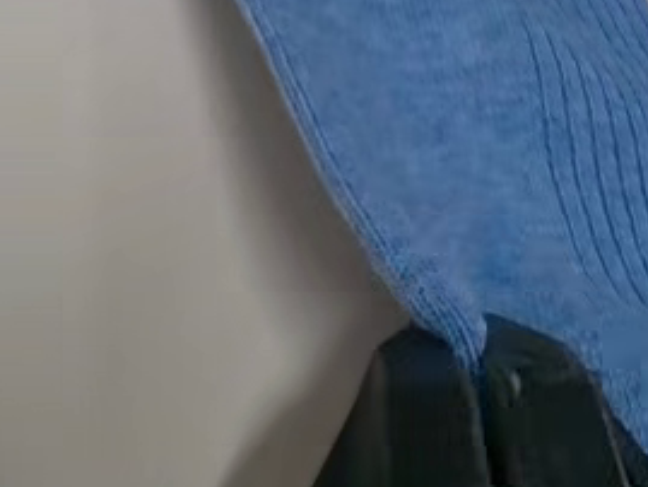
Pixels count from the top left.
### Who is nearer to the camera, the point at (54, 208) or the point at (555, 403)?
The point at (555, 403).

